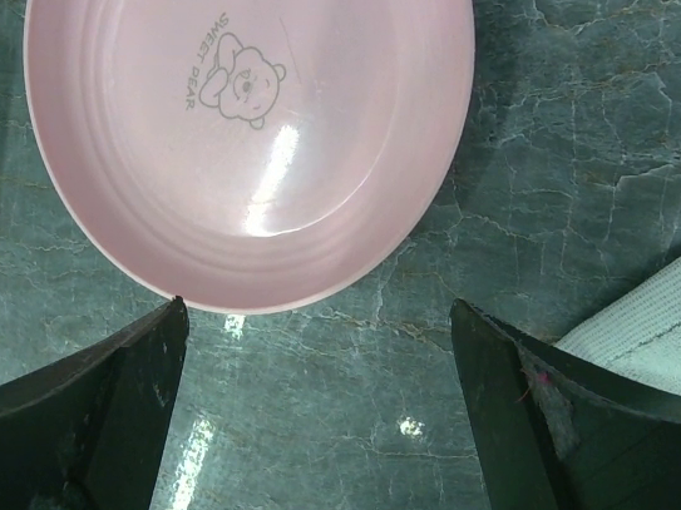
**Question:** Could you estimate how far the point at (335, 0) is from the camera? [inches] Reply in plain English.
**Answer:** The camera is separated from the point at (335, 0) by 7.7 inches.

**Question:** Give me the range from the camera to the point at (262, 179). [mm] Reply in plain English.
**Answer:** The distance from the camera to the point at (262, 179) is 221 millimeters.

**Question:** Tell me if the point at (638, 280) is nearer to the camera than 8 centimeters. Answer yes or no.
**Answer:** No

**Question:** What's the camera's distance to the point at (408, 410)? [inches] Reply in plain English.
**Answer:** The point at (408, 410) is at a depth of 9.0 inches.

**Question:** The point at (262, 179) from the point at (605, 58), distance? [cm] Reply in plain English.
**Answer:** distance from the point at (262, 179) to the point at (605, 58) is roughly 14.3 centimeters

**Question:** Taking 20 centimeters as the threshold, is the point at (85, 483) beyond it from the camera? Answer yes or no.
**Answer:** No

